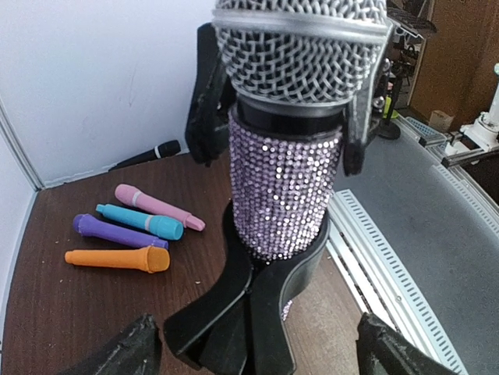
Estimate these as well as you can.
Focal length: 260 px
Printing this photo line by line beginning at the top, would the orange microphone at 151,259 start printing earlier than the glitter microphone at 302,60?
=> no
From the camera's view, does the orange microphone at 151,259 add to the count of things on the gripper's left side?
=> yes
Scanning the photo from the right edge inward, does the orange microphone at 151,259 show up later than the glitter microphone at 302,60?
=> yes
